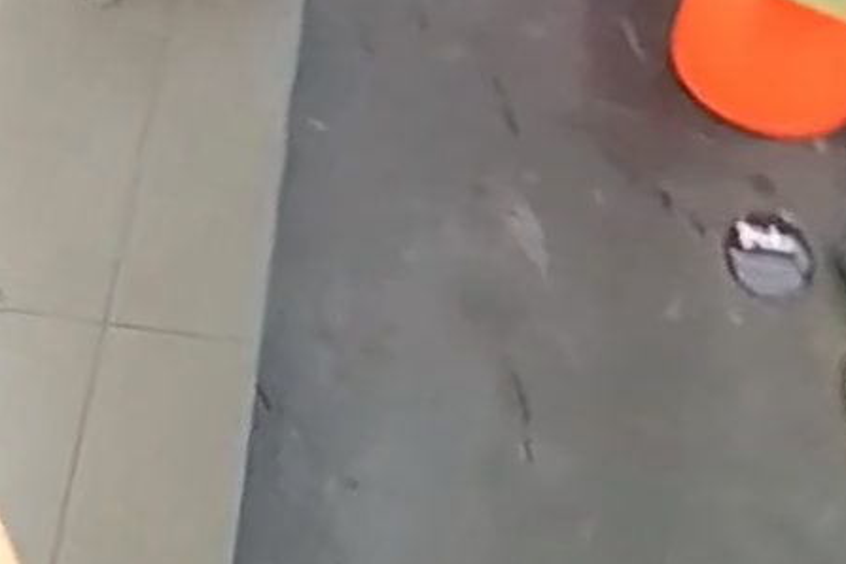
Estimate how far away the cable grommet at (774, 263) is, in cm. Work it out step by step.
Edges: (724, 257), (813, 257)
True size ≈ 5.4 cm
Apparent size = 813 - 724 = 89 px
Focal length ≈ 1360 px
Depth = focal length * true size / apparent size = 1360 * 5.4 / 89 = 82.5 cm
